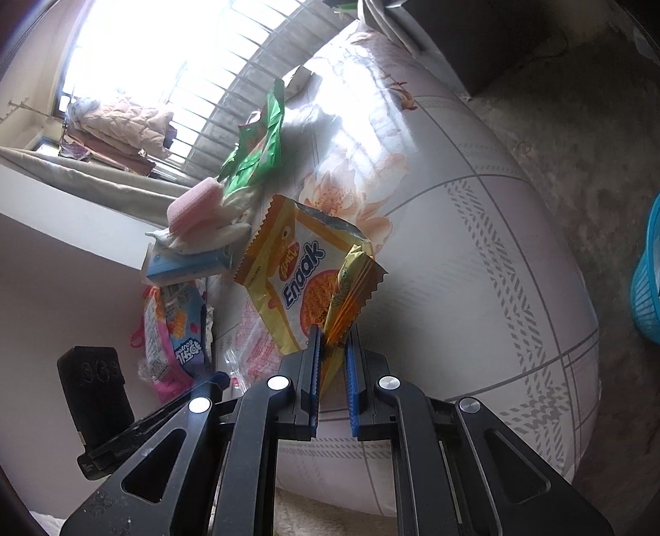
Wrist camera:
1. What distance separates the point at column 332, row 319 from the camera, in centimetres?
Depth: 9.4 cm.
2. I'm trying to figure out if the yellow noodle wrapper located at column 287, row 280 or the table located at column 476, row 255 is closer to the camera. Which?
The table is closest.
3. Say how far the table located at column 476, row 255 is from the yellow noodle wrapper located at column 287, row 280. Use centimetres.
Around 8.9 cm.
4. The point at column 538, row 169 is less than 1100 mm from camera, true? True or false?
True
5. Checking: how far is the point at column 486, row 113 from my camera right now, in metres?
Roughly 0.572 m.
